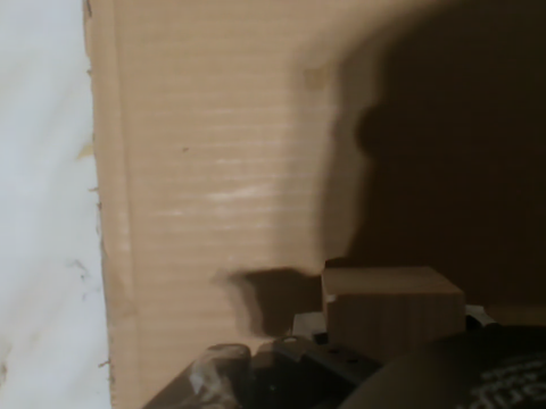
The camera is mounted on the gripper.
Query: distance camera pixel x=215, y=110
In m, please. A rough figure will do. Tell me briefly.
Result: I'd estimate 0.24 m.
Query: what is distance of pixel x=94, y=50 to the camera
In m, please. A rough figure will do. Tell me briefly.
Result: Approximately 0.24 m.
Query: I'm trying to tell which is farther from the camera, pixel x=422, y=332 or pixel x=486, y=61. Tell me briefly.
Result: Pixel x=486, y=61, by depth.
